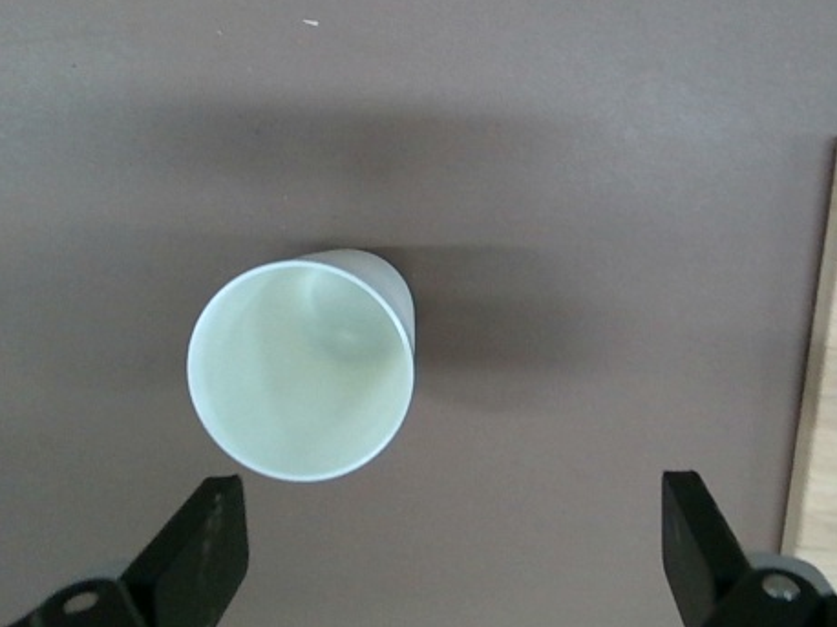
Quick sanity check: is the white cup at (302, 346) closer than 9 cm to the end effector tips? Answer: Nope.
